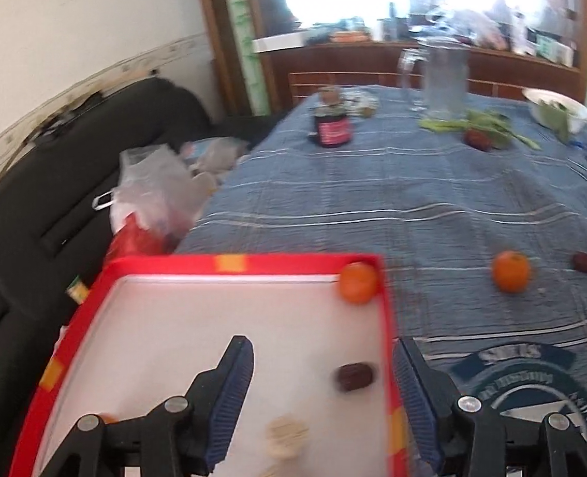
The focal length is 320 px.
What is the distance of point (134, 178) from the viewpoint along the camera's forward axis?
2.255 feet

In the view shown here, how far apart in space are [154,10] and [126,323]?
5.100ft

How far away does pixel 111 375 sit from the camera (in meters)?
0.211

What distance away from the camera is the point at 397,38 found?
94.2 cm

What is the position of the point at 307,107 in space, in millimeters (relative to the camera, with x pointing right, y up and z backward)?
(24, 270, -623)

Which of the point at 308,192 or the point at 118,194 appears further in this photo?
the point at 118,194

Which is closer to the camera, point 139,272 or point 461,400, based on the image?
point 461,400

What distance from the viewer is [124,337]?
24.2cm

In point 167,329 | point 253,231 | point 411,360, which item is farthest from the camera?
point 253,231

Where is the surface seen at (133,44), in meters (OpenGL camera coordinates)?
(-0.739, 0.877, -1.115)

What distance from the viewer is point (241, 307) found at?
0.254 meters

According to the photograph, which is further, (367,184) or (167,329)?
(367,184)

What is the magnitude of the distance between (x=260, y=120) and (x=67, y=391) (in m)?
1.270

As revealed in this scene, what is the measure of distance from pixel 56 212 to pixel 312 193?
856 millimetres

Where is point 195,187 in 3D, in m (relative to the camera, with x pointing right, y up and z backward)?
(-0.257, 0.135, -0.804)

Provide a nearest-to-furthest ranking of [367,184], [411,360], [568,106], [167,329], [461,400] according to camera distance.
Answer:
[461,400], [411,360], [167,329], [367,184], [568,106]

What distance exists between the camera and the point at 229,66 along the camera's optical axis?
4.433 feet

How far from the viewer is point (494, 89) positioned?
81.3cm

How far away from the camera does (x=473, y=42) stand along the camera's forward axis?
79.8 cm

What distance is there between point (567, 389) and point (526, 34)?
109.4cm

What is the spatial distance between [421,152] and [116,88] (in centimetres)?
128.2

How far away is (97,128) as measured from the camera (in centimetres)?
91.1

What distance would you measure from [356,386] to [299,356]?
48mm
